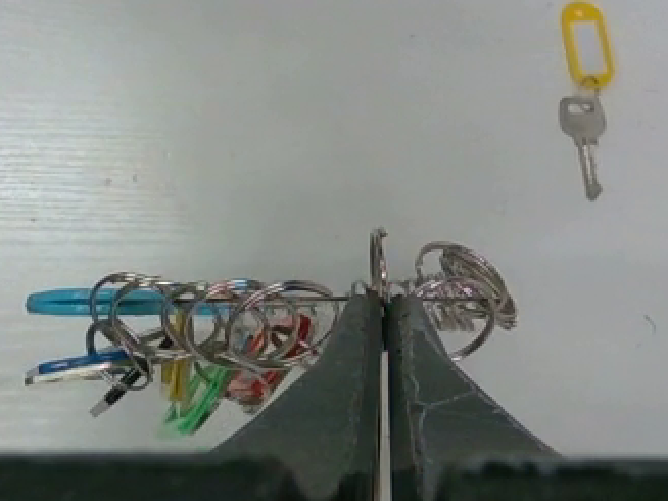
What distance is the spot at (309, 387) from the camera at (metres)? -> 0.099 metres
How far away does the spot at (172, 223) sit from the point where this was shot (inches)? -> 12.8 inches
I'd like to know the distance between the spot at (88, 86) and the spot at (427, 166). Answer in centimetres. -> 14.7 centimetres
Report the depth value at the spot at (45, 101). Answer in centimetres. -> 32.3 centimetres
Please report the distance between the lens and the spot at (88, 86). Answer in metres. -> 0.328 metres
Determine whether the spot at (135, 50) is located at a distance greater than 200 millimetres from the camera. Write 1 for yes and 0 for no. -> 1
